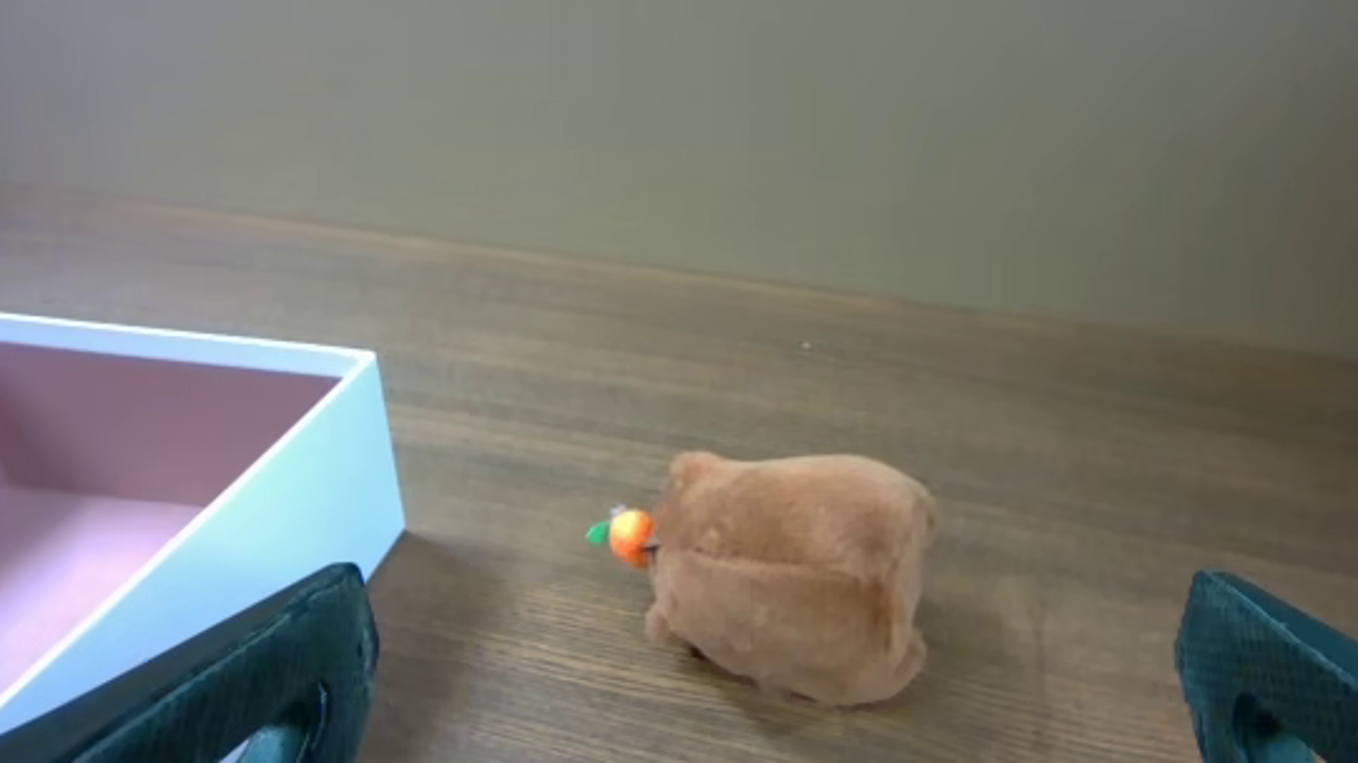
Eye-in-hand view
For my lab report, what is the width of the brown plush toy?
About 94mm
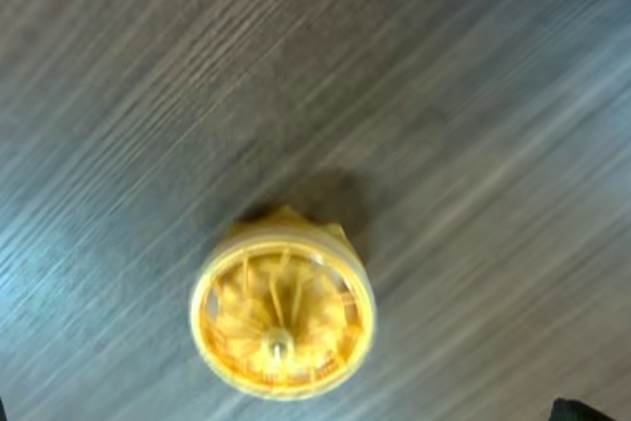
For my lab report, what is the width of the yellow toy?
About 51mm
